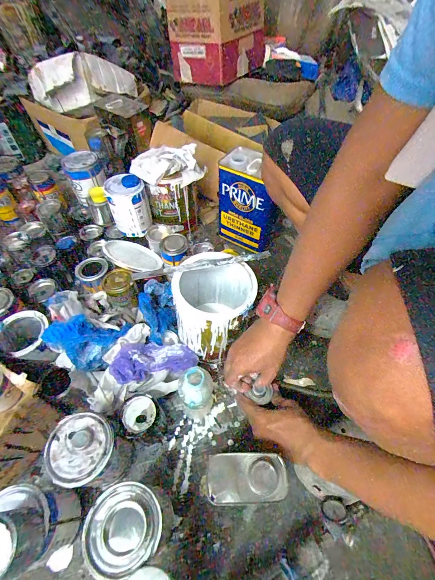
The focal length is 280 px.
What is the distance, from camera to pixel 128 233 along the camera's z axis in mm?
784

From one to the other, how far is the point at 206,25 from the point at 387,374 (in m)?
1.192

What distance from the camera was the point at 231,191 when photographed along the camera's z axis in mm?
742

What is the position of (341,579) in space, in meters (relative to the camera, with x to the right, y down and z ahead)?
(0.197, 0.462, 0.443)

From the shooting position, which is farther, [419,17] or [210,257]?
[210,257]

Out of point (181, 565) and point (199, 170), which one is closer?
point (181, 565)

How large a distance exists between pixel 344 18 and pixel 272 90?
1.011 feet

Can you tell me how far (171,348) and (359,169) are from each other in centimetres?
47.7

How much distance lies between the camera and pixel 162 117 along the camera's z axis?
110.1 cm

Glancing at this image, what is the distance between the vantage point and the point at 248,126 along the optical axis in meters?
0.996

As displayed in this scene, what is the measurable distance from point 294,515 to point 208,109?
129.7 cm

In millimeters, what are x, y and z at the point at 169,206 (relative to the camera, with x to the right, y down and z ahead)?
(-138, -239, 795)

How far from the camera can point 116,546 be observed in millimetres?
374

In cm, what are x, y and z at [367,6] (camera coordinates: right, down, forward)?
(48.0, -90.7, 89.0)

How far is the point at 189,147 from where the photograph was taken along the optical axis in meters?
0.757

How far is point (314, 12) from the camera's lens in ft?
3.851

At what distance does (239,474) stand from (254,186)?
603 mm

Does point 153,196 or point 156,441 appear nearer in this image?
point 156,441

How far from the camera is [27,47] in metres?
1.236

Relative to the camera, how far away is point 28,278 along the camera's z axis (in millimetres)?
708

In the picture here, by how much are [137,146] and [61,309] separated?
0.636 m

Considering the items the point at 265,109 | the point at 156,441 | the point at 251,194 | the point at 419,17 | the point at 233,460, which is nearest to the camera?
the point at 419,17

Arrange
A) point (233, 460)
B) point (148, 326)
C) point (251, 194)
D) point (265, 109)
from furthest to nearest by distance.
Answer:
1. point (265, 109)
2. point (251, 194)
3. point (148, 326)
4. point (233, 460)
